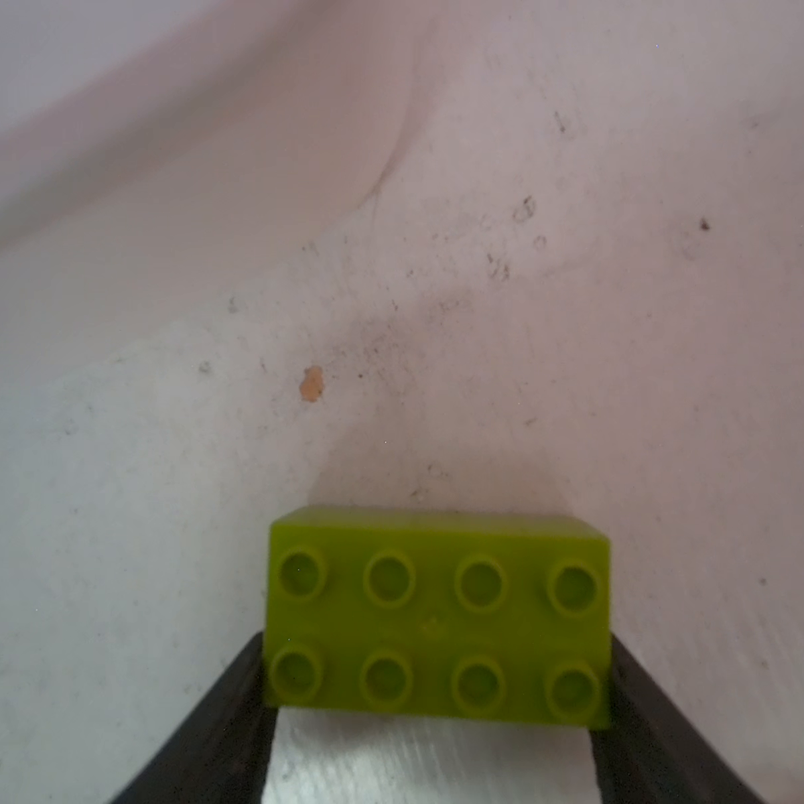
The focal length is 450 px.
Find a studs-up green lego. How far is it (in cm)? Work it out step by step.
Location: (428, 612)
Edge pixels: (267, 603), (608, 624)
Size in the image = √((608 − 267)² + (624 − 603)²) = 342 px
Actual size ≈ 6.2 cm
Distance = focal length × actual size ÷ size in the image = 450 × 6.2 ÷ 342 = 8.2 cm
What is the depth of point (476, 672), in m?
0.080
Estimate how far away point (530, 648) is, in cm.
8.0
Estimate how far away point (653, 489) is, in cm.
10.2
